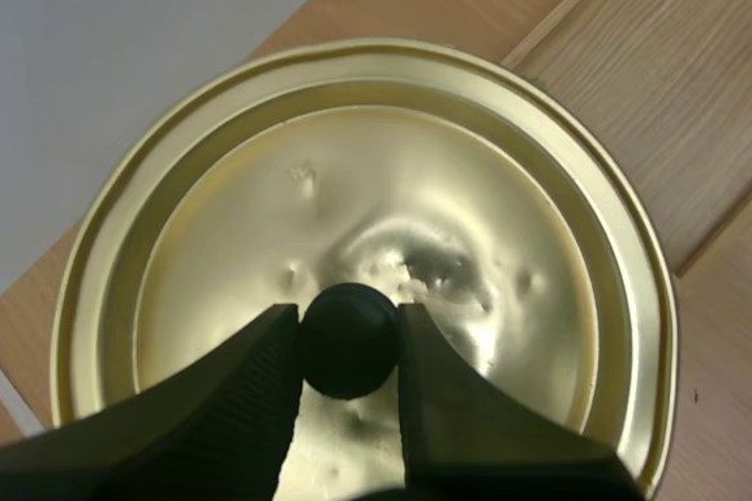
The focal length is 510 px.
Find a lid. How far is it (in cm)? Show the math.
Location: (403, 167)
Opposite edges: (88, 214), (672, 285)
Apparent size = √((672 - 88)² + (285 - 214)²) = 588 px
Physical size ≈ 16.1 cm
Depth = focal length × physical size / apparent size = 510 × 16.1 / 588 = 14.0 cm
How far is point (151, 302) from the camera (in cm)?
15.0
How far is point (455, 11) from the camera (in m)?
0.342
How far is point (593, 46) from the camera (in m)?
0.312
